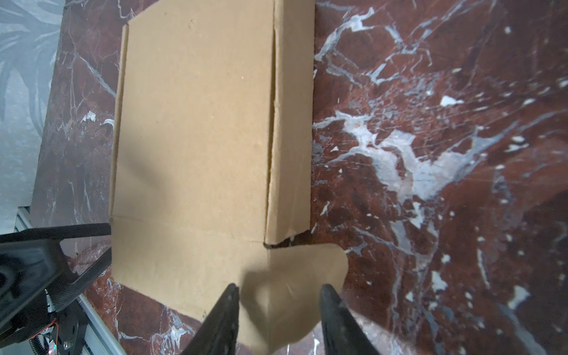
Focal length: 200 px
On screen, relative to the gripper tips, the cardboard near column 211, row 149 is higher.
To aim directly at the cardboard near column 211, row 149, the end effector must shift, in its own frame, up.
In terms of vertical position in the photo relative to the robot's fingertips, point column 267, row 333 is further down.
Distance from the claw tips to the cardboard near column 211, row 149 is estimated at 77 millimetres.
